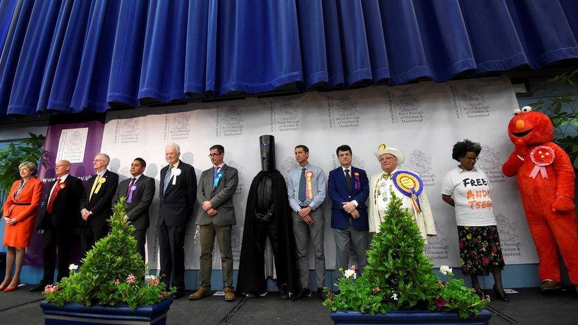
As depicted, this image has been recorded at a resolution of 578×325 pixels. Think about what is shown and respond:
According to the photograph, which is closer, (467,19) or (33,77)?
(467,19)

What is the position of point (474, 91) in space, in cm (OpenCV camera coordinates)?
(224, -85, 310)

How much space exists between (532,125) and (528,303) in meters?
1.63

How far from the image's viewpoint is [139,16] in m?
3.45

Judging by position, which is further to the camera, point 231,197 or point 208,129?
point 208,129

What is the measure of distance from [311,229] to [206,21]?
2.82 meters

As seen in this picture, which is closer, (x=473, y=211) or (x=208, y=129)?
(x=473, y=211)

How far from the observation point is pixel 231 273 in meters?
2.69

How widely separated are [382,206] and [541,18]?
2.67 m

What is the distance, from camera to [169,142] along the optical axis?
3.50 m

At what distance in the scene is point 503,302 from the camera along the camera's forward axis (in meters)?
2.21

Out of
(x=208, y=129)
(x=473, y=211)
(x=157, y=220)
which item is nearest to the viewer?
(x=473, y=211)

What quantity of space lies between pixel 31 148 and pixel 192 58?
287cm

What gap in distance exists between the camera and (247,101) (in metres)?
3.47

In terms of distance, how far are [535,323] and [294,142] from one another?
2581 millimetres

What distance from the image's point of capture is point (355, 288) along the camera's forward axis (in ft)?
3.59

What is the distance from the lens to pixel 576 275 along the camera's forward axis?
7.18ft

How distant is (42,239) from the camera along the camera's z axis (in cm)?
346

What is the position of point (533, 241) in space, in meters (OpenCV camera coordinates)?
(2.46, 0.79, 2.56)

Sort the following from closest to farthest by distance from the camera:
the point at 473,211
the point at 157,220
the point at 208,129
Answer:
the point at 473,211 < the point at 157,220 < the point at 208,129

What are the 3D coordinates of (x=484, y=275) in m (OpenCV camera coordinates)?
(1.77, 1.02, 2.31)

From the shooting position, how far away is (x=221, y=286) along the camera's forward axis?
298cm

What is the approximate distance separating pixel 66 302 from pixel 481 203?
3.12 metres
